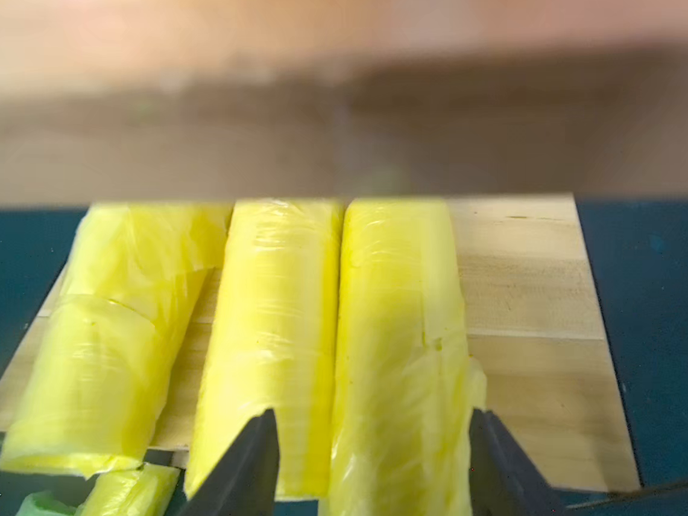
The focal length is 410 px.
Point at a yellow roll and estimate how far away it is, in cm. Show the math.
Location: (274, 325)
Edges: (209, 346), (333, 352)
Apparent span = √((333 − 209)² + (352 − 346)²) = 124 px
Actual span ≈ 4.7 cm
Depth = focal length × actual span / apparent span = 410 × 4.7 / 124 = 15.5 cm
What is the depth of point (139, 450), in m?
0.149
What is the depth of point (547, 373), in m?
0.171
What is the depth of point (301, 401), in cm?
13.7
